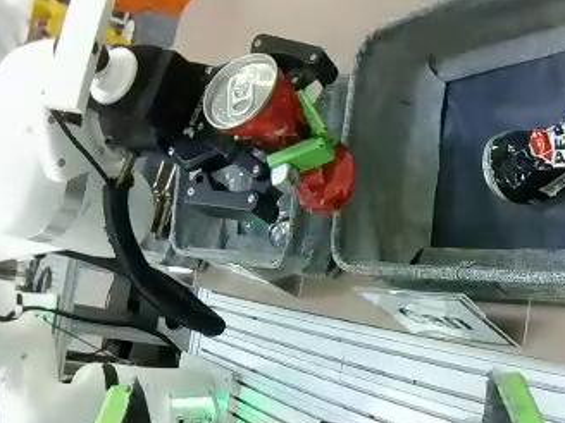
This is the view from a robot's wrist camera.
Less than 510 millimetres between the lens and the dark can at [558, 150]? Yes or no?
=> Yes.
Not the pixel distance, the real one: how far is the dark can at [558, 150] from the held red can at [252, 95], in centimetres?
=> ~20.9 centimetres.
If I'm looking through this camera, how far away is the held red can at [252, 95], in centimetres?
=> ~37.5 centimetres.
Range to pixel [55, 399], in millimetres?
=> ~1010 millimetres.
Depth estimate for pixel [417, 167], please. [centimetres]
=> ~58.4 centimetres.
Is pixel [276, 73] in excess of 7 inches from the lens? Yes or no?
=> Yes.
